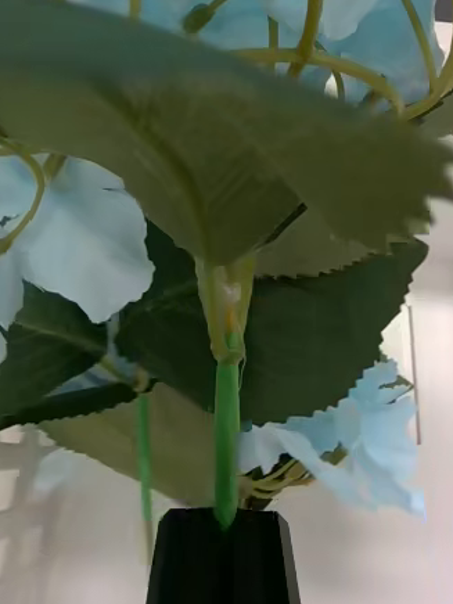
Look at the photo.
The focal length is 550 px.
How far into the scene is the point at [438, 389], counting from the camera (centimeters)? The depth is 30.2 centimeters.
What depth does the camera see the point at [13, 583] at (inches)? Around 10.1 inches.
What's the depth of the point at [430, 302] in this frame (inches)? The depth is 12.4 inches.
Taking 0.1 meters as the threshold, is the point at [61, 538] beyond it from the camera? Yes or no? Yes
